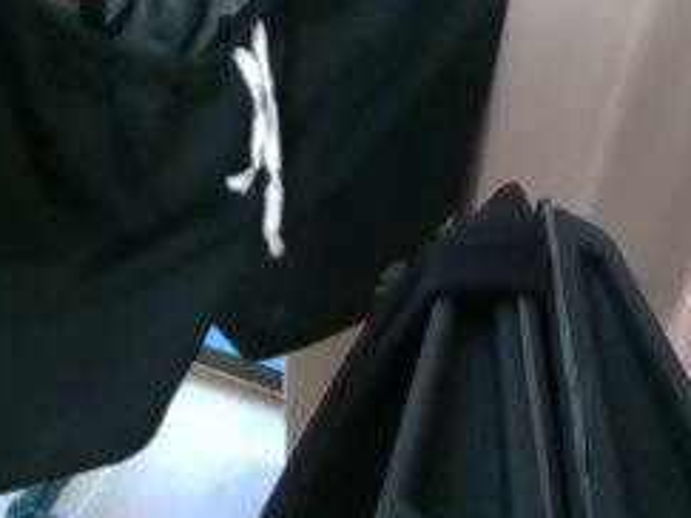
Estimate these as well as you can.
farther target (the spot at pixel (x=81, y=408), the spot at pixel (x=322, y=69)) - the spot at pixel (x=81, y=408)
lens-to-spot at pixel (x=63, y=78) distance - 515 millimeters
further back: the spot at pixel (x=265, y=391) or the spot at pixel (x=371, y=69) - the spot at pixel (x=265, y=391)
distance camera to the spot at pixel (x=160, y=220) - 634 millimeters
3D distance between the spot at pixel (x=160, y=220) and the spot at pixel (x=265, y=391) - 956 millimeters
